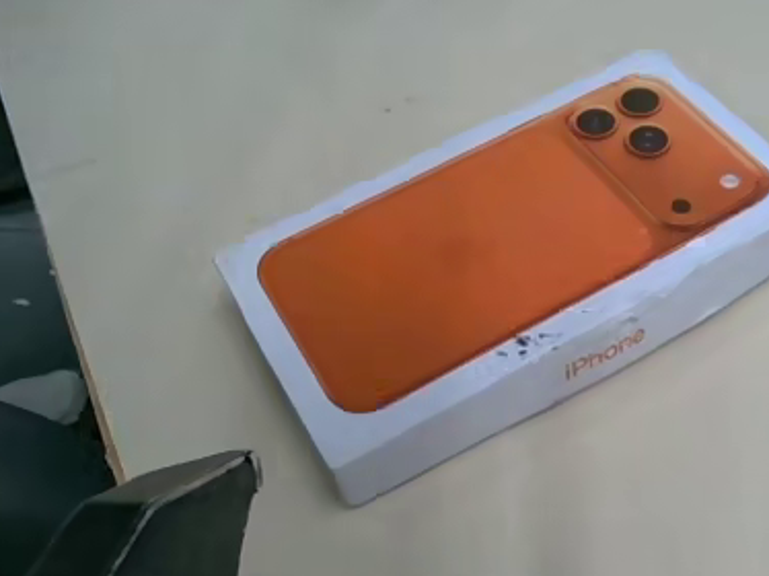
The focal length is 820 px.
[request] In this picture, how far from the camera is the white box (m)?
[reply] Around 0.236 meters.
[request] Roughly how long would you say the white box is (m)?
[reply] Best guess, 0.184 meters.
[request] How long is the orange phone in actual size (m)?
[reply] It's about 0.164 meters long.
